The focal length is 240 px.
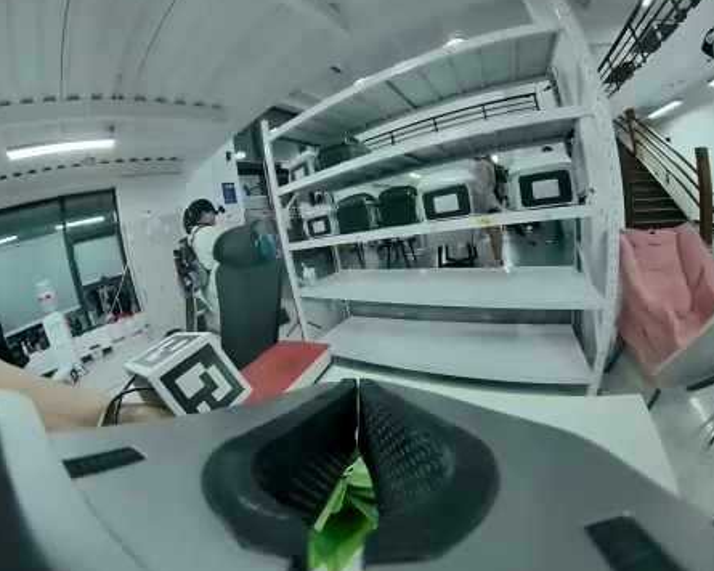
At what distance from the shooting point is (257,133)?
534.2 cm

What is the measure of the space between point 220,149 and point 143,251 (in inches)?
101.64

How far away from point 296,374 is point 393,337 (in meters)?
1.511

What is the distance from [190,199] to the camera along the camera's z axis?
375.7 cm

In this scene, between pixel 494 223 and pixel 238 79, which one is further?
pixel 238 79

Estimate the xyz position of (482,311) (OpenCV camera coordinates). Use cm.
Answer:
(99.6, 22.3, 181.9)

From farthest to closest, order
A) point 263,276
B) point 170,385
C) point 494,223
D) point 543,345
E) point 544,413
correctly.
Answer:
point 543,345 > point 494,223 > point 263,276 > point 544,413 > point 170,385

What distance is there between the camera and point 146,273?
3168 mm

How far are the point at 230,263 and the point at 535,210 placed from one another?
1340 mm

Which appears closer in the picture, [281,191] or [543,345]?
[543,345]

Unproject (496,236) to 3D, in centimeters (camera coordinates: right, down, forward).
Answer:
(163.4, -55.0, 256.7)

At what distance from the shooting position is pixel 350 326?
7.501 feet

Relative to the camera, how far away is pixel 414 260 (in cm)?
400.6

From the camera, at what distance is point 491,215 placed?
39.21 inches

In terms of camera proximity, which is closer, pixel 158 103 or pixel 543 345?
pixel 543 345

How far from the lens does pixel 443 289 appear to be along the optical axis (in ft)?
4.673

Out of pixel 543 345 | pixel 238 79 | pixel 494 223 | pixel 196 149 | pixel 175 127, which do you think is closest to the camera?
pixel 494 223

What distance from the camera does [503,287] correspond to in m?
1.261

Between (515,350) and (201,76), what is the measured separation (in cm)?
363.6

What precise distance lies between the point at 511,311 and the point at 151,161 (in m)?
5.222

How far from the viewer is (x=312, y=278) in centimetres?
188.1

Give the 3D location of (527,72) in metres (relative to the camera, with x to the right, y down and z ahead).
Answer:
(1.050, -1.271, 0.971)

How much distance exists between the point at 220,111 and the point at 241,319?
306.3cm
